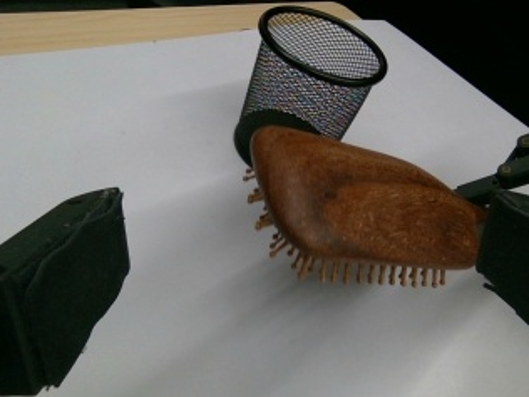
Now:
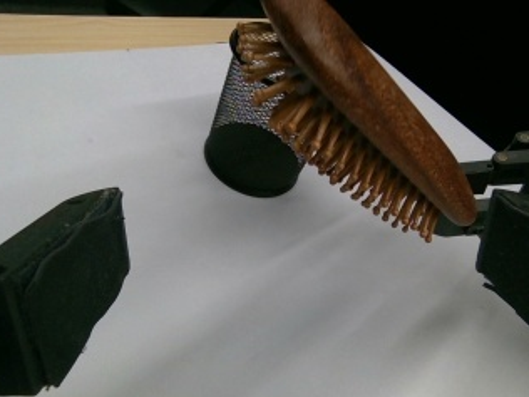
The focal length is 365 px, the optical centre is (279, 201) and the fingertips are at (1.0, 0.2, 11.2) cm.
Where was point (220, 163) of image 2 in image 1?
[249, 150]
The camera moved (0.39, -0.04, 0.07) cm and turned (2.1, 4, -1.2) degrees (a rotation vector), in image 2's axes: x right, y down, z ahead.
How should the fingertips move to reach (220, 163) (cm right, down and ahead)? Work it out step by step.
In image 1: (249, 150)
Lens distortion: small
Without the rotation = (249, 150) rotated by (-2.1, -4, 1.2) degrees = (224, 162)
Disparity in x = 224 - 220 = 4 px, too small to triangulate
Depth ≈ 27.9 cm
Right of the camera = (x - centre x) × depth / focal length = (220 - 279) × 27.9 / 365 = -4.5 cm
Down from the camera = (y - centre y) × depth / focal length = (163 - 201) × 27.9 / 365 = -2.9 cm
From the fingertips = (right, down, depth) - fingertips = (-4.5, -2.9, 27.9) - (1.0, 0.2, 11.2) = (-5.5, -3.1, 16.7) cm
Between the fingers? no
